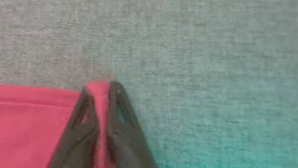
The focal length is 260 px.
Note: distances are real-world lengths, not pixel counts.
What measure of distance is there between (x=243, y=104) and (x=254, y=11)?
36 millimetres

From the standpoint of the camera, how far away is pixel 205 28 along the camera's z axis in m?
0.103

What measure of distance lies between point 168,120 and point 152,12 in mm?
43

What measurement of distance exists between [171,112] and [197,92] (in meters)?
0.012

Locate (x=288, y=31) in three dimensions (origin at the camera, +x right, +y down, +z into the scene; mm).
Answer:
(51, -19, 103)

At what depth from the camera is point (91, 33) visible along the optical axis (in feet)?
0.337

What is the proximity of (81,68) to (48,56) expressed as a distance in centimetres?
1.5

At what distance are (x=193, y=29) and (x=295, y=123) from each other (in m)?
0.047

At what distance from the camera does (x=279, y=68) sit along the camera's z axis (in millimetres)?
100

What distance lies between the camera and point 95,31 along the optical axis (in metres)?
0.103

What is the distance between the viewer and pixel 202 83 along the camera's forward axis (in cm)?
9.9

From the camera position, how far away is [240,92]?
99 millimetres

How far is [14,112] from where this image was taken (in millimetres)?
96

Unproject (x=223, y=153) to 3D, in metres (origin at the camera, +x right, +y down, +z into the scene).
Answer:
(0.025, 0.023, 0.094)

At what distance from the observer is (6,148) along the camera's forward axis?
0.092 metres

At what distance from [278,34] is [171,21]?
39 mm

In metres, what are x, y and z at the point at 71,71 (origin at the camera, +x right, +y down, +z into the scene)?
(-0.031, -0.005, 0.099)

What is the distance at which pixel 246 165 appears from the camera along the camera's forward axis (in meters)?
0.094
